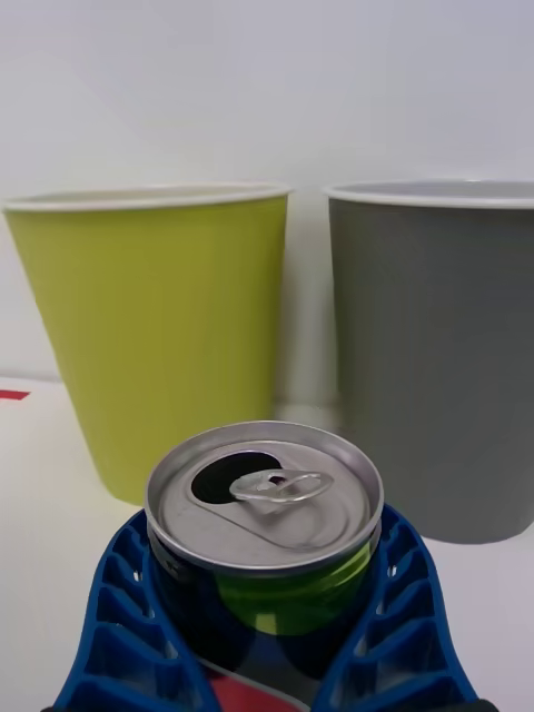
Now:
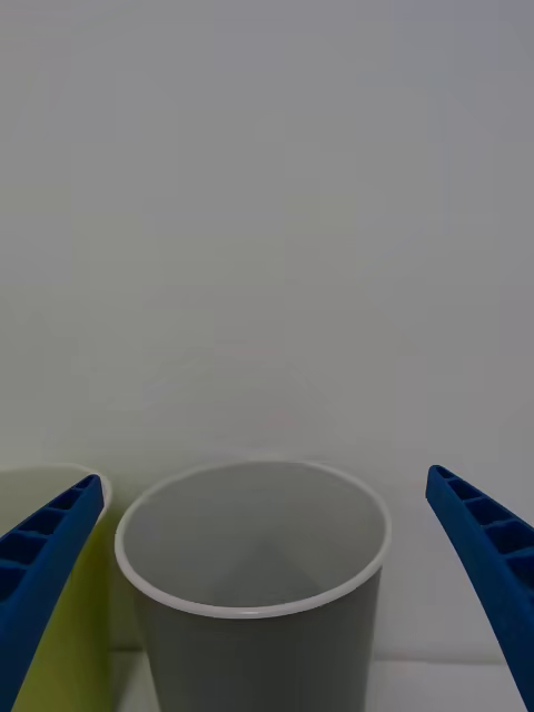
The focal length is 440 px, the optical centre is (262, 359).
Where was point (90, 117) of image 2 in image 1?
out of view
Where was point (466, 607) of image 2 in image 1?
out of view
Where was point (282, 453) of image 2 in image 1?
[481, 170]
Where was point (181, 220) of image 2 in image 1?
out of view
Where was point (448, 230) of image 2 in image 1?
out of view
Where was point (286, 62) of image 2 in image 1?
out of view
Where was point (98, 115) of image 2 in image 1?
out of view
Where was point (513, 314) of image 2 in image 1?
out of view
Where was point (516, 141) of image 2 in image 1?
out of view
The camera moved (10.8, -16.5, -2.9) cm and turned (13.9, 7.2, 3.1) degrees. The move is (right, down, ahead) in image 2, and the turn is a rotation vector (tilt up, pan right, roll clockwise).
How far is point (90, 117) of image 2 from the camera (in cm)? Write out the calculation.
In image 1: out of view, so can't triangulate
Depth by eye ≈ 38.8 cm
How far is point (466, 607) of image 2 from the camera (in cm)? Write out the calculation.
In image 1: out of view, so can't triangulate
Depth by eye ≈ 45.9 cm
